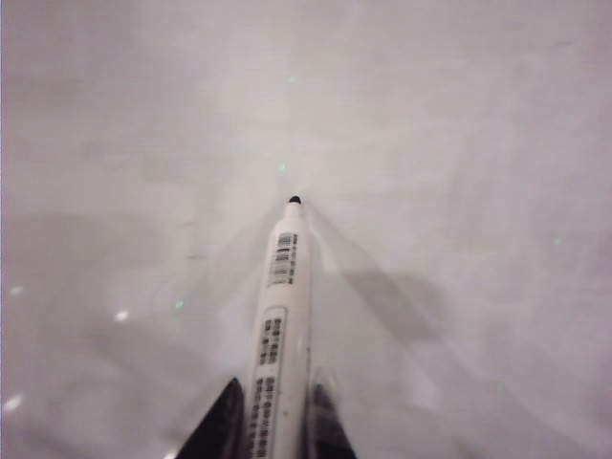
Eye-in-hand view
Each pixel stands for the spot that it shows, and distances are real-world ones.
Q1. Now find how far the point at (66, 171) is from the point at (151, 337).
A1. 0.09 m

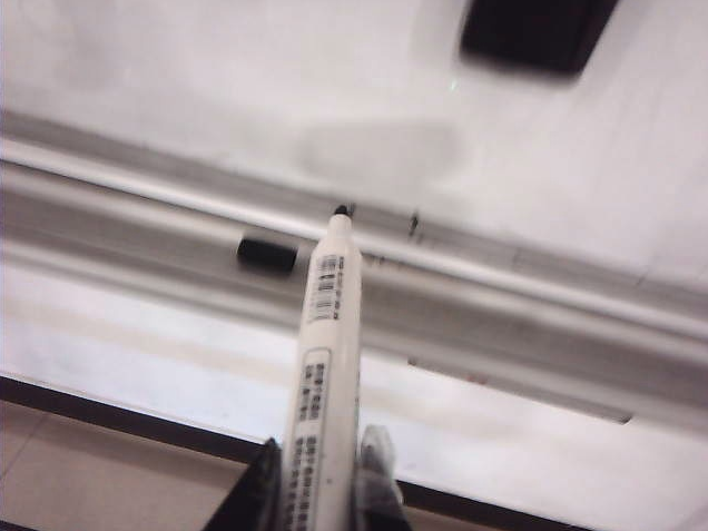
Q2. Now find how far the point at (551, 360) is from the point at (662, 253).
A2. 0.08 m

